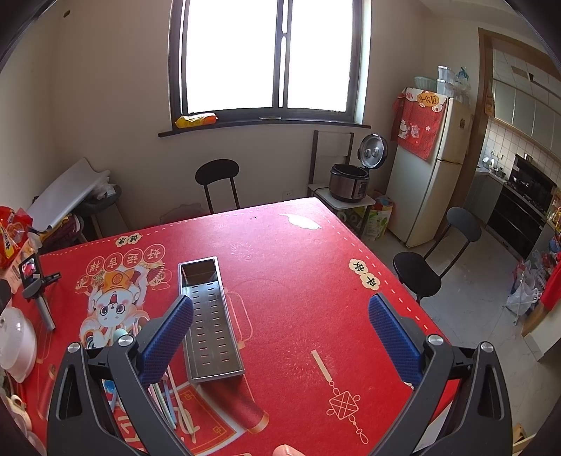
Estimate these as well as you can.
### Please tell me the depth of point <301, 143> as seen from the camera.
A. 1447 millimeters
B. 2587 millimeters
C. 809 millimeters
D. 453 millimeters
A

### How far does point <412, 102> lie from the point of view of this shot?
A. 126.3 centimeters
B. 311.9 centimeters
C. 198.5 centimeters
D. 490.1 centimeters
A

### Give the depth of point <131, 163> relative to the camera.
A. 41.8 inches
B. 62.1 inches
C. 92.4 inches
A

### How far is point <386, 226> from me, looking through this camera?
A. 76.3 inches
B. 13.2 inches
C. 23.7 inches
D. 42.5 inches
A

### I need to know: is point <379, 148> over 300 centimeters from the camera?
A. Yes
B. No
B

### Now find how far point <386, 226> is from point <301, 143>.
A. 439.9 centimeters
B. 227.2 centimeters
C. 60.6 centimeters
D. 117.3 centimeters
D

